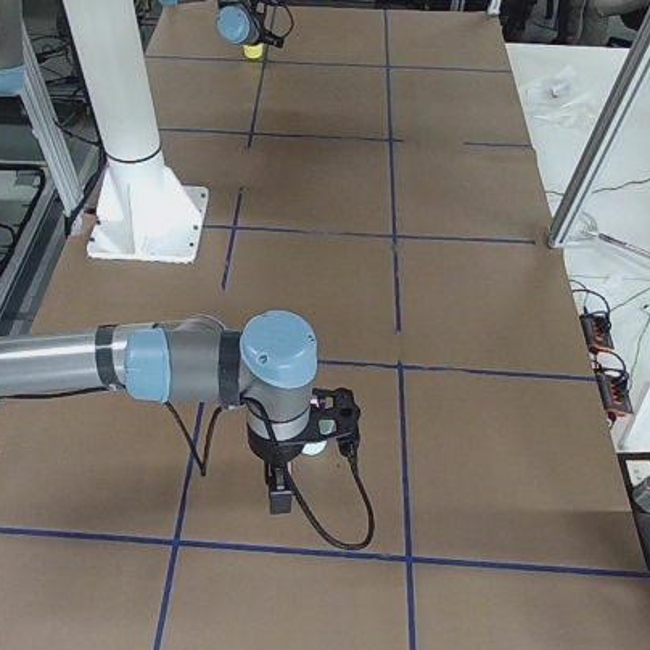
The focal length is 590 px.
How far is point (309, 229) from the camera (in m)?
1.477
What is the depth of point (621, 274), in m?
1.520
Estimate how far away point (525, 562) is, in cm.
100.5
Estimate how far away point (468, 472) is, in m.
1.100
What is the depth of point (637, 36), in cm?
106.1
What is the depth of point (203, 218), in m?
1.487
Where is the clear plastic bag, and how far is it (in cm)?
(555, 98), 196.0 cm
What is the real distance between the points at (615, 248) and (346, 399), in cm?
123.1
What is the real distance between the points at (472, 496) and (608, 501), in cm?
24.3
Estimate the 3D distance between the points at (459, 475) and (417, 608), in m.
0.260
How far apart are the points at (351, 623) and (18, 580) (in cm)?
55.3
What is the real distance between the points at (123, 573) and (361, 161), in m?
1.225
